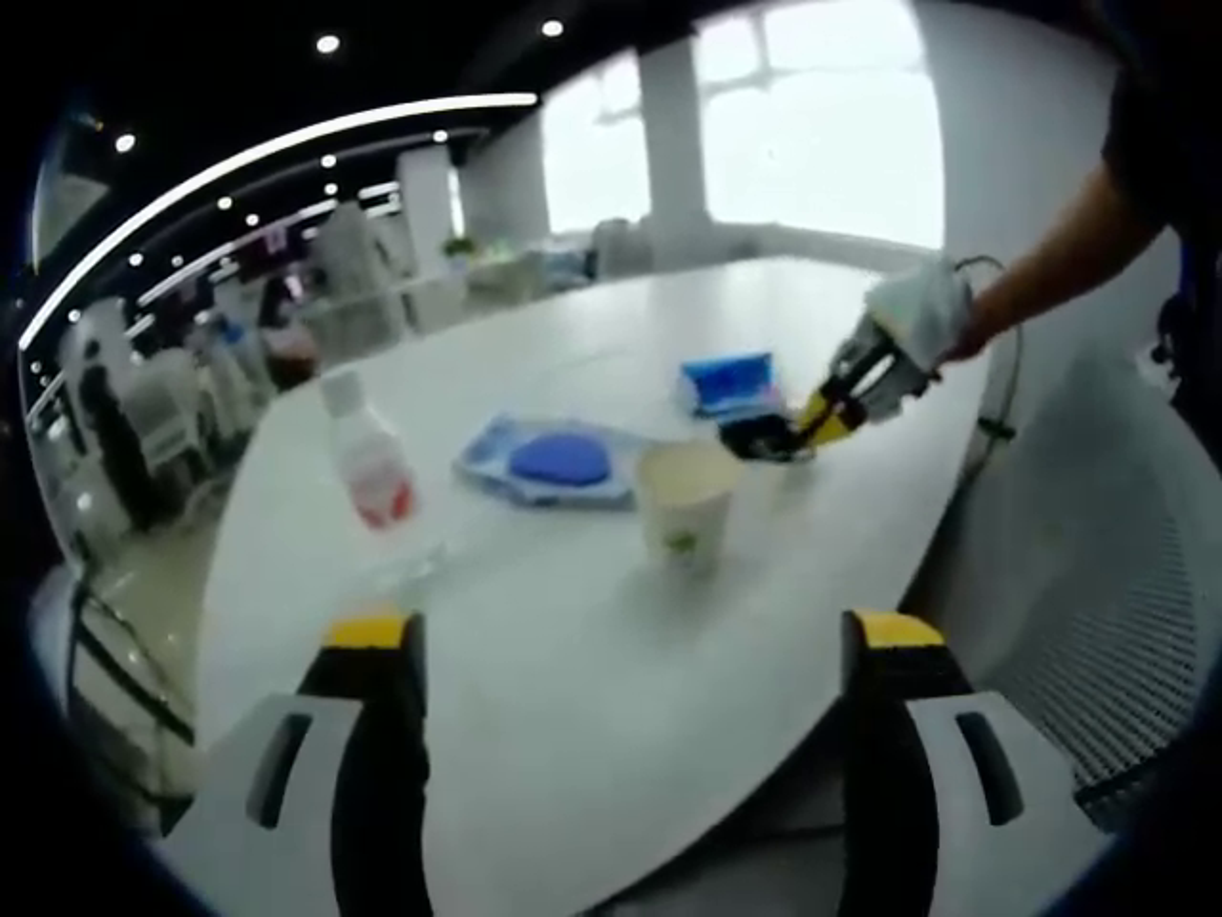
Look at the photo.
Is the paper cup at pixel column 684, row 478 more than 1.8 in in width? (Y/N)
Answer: Y
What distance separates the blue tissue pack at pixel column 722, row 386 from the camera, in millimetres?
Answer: 509 mm
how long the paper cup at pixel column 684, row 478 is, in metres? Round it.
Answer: 0.09 m
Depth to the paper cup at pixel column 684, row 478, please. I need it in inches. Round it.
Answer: 11 in
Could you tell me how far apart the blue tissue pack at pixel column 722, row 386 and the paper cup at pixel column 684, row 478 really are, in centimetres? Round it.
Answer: 27 cm
